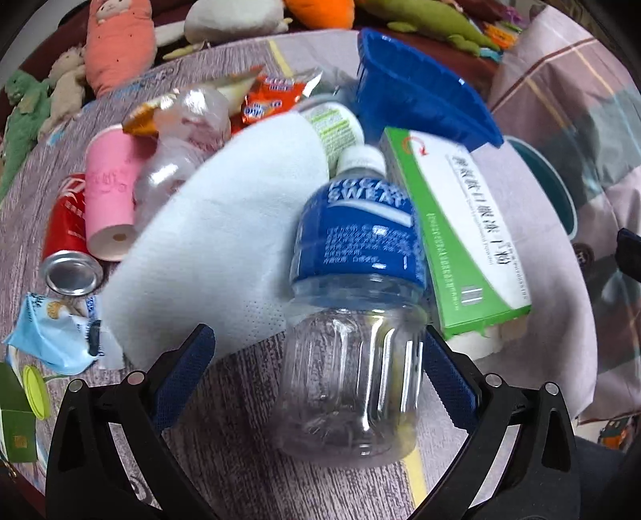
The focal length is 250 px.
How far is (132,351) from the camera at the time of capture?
79 mm

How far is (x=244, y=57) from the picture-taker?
287 millimetres

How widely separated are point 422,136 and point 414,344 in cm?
14.7

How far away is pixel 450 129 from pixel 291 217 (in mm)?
145

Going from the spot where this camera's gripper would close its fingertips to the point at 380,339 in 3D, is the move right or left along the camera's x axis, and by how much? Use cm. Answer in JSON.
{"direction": "right", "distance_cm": 2.4}

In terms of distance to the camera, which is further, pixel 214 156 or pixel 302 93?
pixel 302 93

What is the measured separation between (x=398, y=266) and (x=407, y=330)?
0.025 meters

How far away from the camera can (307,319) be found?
0.298 ft

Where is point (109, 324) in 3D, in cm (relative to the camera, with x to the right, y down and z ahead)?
(-8.2, 2.6, 7.1)

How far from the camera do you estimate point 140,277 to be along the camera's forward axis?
0.266 feet

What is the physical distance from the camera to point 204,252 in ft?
0.324

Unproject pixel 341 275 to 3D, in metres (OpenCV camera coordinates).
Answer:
(0.010, 0.006, 0.089)

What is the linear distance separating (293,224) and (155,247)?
69 mm

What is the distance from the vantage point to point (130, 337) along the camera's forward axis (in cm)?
7.8

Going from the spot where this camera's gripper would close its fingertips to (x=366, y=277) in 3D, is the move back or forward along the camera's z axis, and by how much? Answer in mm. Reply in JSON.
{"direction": "back", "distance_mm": 43}

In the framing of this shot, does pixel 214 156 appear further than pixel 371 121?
No

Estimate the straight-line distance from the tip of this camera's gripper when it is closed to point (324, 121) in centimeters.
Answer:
12.1

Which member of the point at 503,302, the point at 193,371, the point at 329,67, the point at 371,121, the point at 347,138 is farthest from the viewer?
the point at 329,67

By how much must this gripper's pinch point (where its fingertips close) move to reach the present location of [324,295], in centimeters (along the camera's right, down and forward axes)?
(0.4, -2.2, -4.0)

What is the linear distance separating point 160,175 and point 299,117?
0.285 feet

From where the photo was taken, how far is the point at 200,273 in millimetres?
99

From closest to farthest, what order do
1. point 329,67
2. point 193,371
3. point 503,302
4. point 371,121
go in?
point 193,371 → point 503,302 → point 371,121 → point 329,67

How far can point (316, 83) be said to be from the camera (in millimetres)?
181

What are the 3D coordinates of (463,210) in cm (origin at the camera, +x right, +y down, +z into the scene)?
(9.2, -3.1, 12.9)

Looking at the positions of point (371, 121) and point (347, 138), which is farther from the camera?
point (371, 121)

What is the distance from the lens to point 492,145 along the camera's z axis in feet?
0.493

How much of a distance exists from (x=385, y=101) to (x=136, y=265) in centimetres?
18.4
